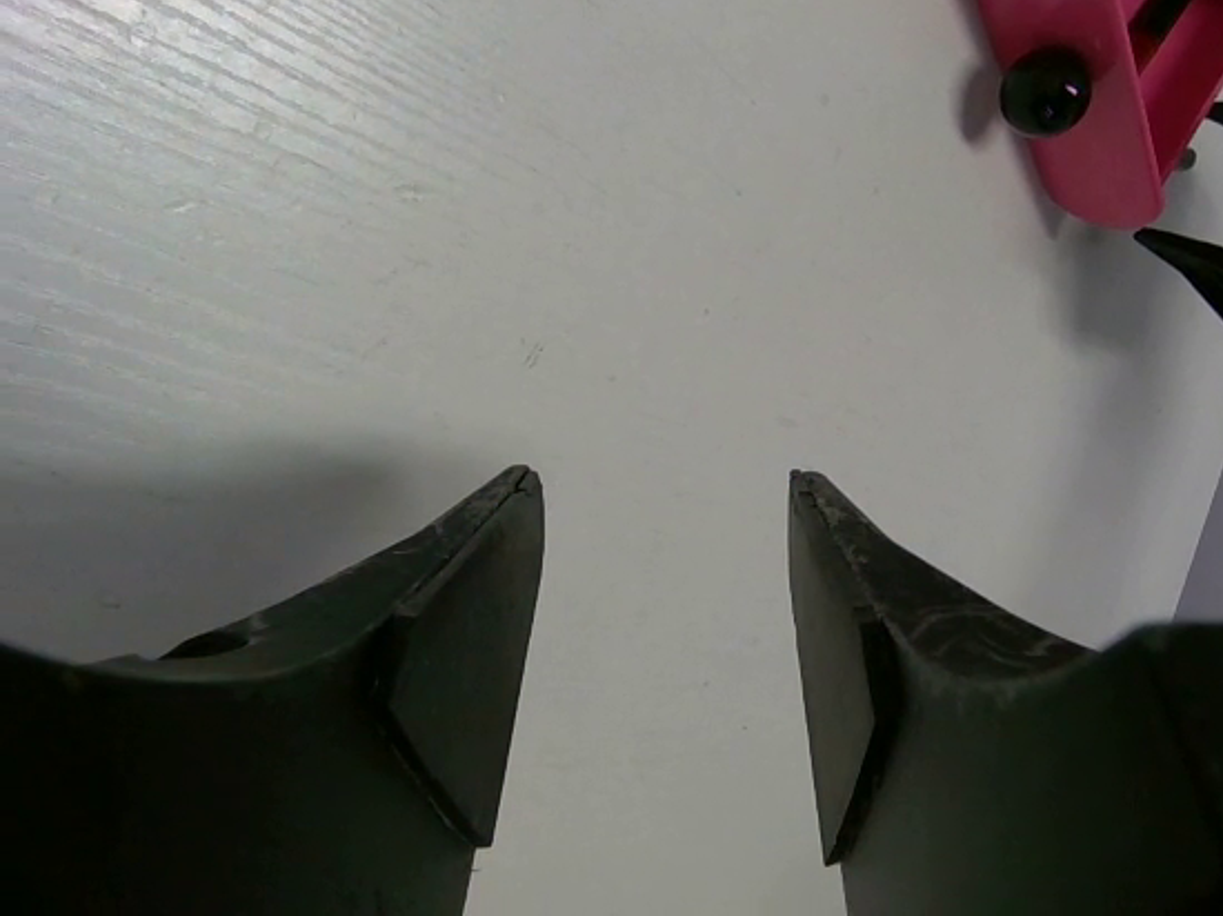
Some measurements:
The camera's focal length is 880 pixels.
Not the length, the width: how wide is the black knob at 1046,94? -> 2.9 centimetres
